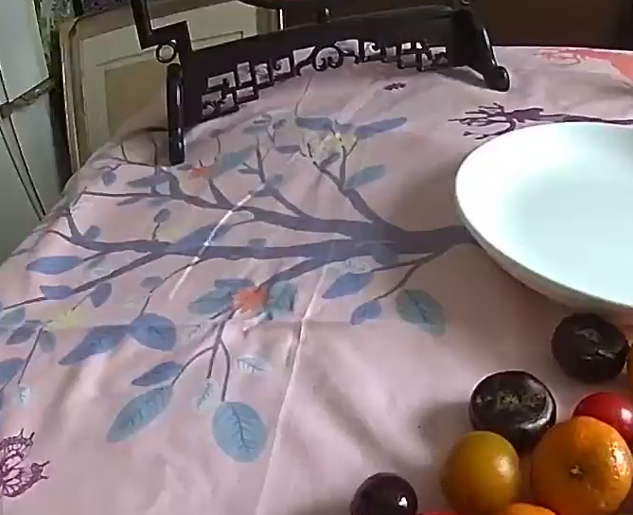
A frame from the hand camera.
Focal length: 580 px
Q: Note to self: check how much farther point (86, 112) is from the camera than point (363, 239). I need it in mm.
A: 1093
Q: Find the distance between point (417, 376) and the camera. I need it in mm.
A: 298
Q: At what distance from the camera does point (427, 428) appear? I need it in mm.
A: 269
